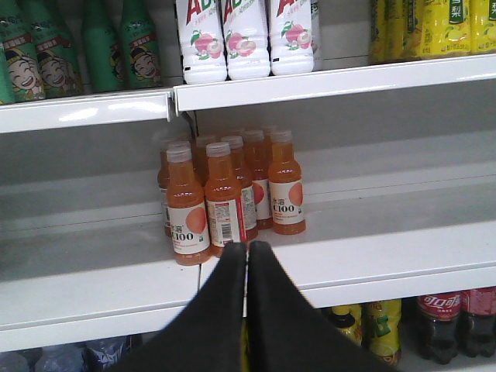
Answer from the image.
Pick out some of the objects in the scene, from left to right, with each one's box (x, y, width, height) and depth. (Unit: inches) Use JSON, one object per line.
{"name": "green bottle", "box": [0, 0, 45, 102], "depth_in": 21.7}
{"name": "green bottle", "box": [18, 0, 59, 98], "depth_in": 25.3}
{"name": "green bottle", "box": [45, 0, 39, 95], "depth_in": 27.1}
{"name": "green bottle", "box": [81, 0, 43, 92], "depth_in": 28.0}
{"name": "green bottle", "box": [120, 0, 42, 89], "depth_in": 27.6}
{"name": "orange juice bottle", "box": [167, 146, 45, 120], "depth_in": 25.2}
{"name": "white ADA bottle", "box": [176, 0, 51, 84], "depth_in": 21.0}
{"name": "orange juice bottle", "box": [195, 135, 20, 51], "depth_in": 26.8}
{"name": "orange juice bottle", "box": [205, 142, 41, 115], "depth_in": 25.0}
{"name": "orange juice bottle", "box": [221, 136, 37, 104], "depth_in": 26.9}
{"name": "white ADA bottle", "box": [222, 0, 48, 80], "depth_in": 21.2}
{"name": "orange juice bottle", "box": [244, 130, 29, 100], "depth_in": 29.2}
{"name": "orange juice bottle", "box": [260, 125, 17, 39], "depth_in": 31.1}
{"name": "orange juice bottle", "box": [269, 130, 37, 105], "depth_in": 27.8}
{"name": "white ADA bottle", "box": [269, 0, 45, 75], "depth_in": 21.3}
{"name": "white ADA bottle", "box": [311, 0, 11, 71], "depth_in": 28.4}
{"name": "cola bottle", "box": [417, 291, 43, 73], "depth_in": 29.2}
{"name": "cola bottle", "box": [460, 287, 36, 70], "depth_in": 29.4}
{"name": "yellow bottle", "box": [470, 0, 26, 54], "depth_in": 22.0}

